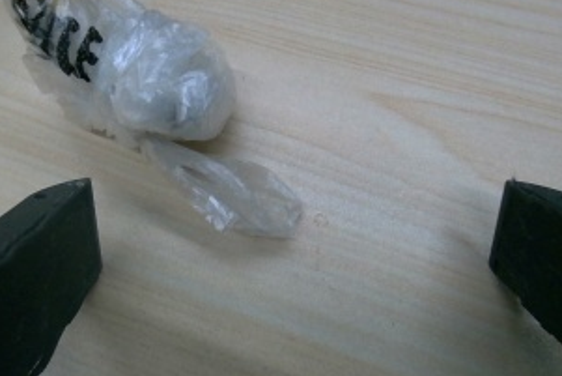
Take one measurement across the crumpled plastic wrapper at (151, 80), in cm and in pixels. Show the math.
Real span ≈ 3.3 cm
Edge pixels: (110, 137), (192, 26)
Span in pixels = √((192 − 110)² + (137 − 26)²) = 138 px
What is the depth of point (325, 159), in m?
0.11
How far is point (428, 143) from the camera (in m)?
0.11
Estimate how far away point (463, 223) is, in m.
0.10
